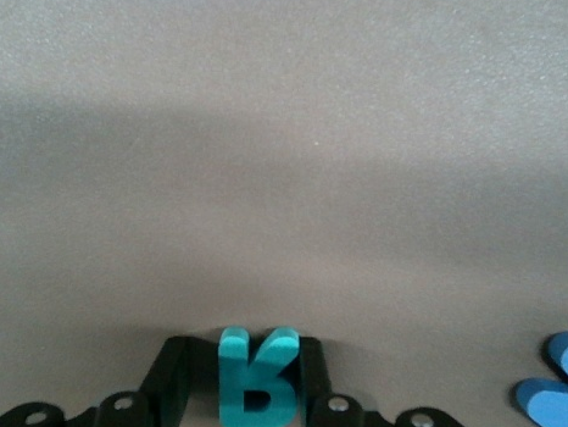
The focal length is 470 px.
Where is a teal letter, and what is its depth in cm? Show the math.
Location: (259, 381)
Edges: (218, 380), (287, 380)
Apparent size = 287 − 218 = 69 px
Real size ≈ 2.1 cm
Distance from the camera = focal length × real size ÷ apparent size = 470 × 2.1 ÷ 69 = 14.3 cm
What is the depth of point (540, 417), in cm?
15.1
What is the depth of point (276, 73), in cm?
13.6
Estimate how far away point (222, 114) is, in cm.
13.8
